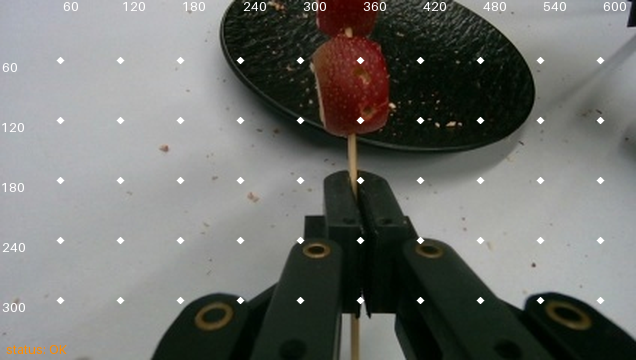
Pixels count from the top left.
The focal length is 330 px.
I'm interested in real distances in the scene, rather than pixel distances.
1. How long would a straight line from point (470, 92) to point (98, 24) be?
approximately 260 millimetres
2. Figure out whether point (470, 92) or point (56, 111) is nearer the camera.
point (56, 111)
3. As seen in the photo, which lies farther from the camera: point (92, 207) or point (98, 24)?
point (98, 24)
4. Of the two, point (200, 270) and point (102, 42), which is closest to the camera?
point (200, 270)
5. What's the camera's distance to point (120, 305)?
approximately 120 millimetres
